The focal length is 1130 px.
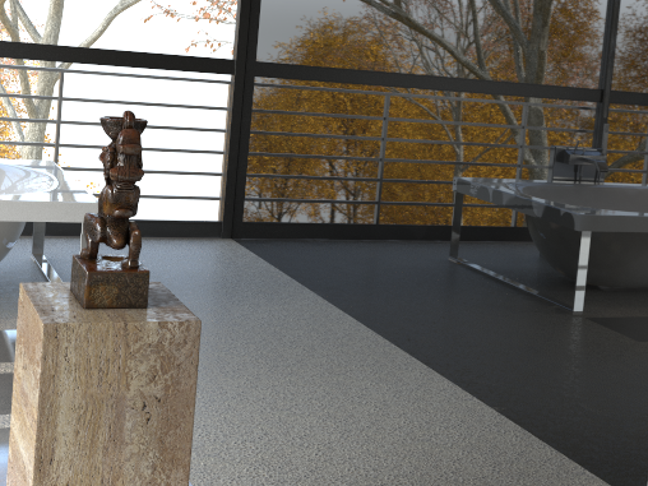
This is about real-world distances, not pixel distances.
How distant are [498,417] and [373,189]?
1.40 m

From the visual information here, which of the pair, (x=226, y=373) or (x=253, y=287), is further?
(x=253, y=287)

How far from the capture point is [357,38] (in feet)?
17.0

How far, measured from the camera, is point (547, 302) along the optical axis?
3.73 m

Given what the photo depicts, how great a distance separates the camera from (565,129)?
363 cm

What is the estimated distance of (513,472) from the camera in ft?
11.4

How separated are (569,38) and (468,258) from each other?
98 centimetres

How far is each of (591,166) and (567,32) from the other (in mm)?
465

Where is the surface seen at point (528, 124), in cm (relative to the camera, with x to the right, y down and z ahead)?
(70, -41, 384)

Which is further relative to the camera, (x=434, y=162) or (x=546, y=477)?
(x=434, y=162)

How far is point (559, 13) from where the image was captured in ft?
12.0

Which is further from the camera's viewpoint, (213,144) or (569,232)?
(213,144)

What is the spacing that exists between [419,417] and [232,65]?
11.1ft

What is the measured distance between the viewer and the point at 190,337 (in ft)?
7.08

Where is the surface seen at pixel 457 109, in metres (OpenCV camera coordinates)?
(0.51, -0.51, 4.31)

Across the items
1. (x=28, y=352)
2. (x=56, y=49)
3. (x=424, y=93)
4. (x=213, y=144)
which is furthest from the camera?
(x=213, y=144)

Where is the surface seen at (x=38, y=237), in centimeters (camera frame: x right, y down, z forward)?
(-146, -3, 590)

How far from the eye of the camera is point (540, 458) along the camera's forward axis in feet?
11.8

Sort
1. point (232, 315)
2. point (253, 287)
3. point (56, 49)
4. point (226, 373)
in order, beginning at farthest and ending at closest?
point (56, 49) > point (253, 287) > point (232, 315) > point (226, 373)

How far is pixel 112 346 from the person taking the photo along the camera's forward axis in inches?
82.9

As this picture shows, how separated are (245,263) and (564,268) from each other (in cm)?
285

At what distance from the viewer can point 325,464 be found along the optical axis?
342 centimetres

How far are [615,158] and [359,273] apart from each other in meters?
1.94
